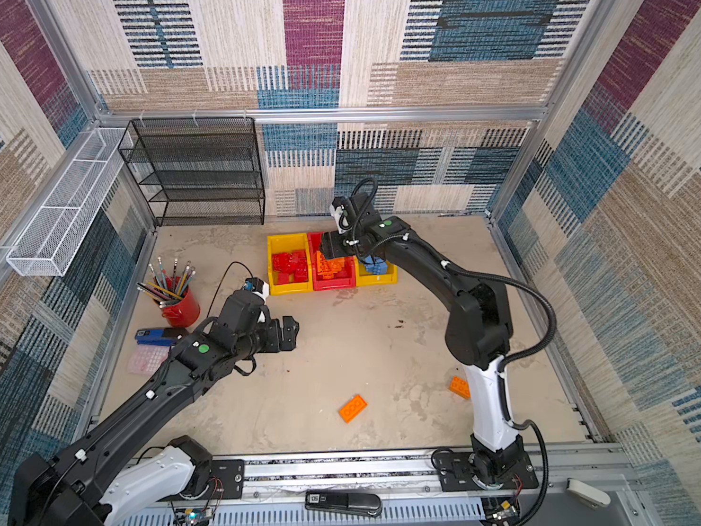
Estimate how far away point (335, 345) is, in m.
0.949
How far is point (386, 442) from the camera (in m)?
0.797
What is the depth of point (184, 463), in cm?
62.0
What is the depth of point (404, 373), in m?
0.893
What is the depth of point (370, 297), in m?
1.031
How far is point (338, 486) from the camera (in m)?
0.741
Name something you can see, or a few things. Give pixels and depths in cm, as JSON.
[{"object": "blue stapler", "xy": [150, 337], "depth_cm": 92.4}, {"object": "black remote on rail", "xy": [327, 502], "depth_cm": 68.8}]
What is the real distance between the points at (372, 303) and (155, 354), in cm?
59.3
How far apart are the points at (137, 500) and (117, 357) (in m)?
0.500
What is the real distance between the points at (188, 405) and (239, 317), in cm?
14.5
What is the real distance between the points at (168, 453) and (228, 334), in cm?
24.9
